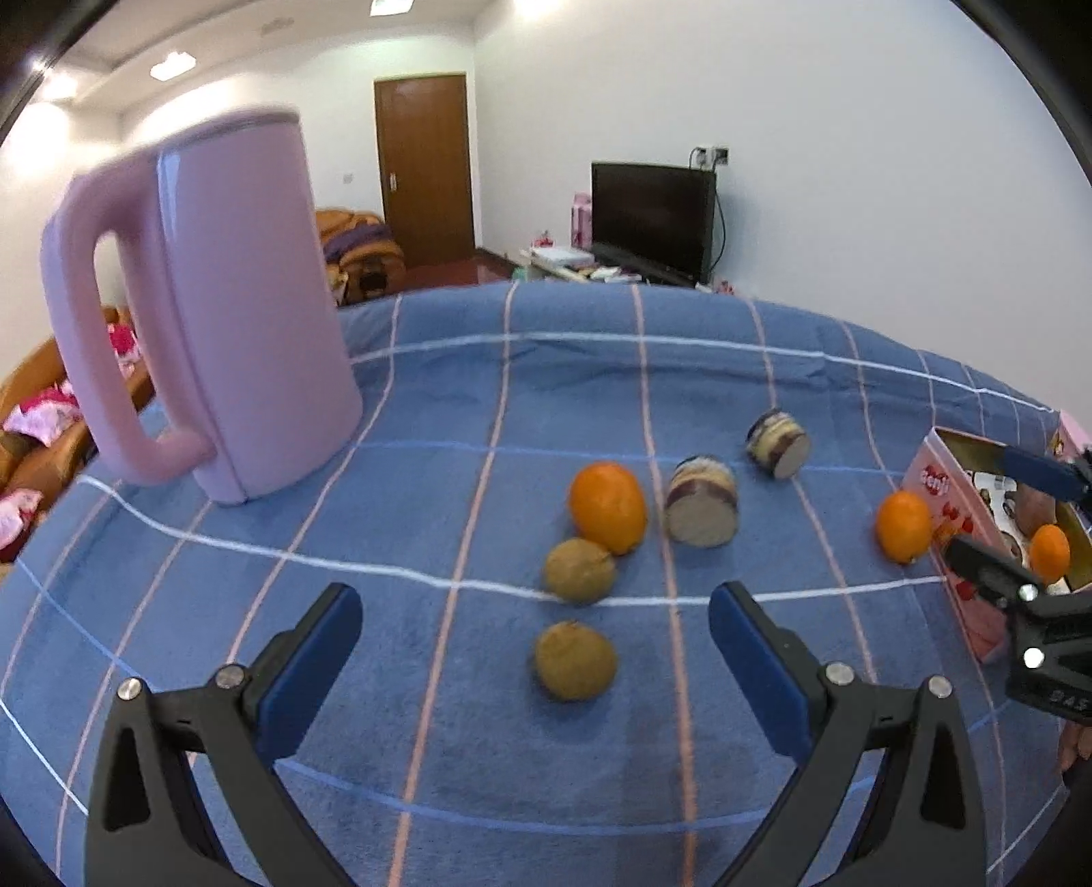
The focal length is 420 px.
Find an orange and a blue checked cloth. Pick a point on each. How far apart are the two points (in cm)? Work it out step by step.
Orange: pixel (608, 510), depth ≈ 16.9 cm
Blue checked cloth: pixel (437, 768), depth ≈ 10.8 cm
Offset in the image plane ≈ 10.2 cm
Depth offset = 16.9 - 10.8 = 6.1 cm
Distance = √(offset in the image plane² + depth offset²) = √(10.2² + 6.1²) = 11.9 cm
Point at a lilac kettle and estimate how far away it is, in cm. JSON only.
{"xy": [248, 414], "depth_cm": 18.5}
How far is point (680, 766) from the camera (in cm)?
10.6
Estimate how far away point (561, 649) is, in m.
0.126
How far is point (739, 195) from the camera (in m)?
1.153
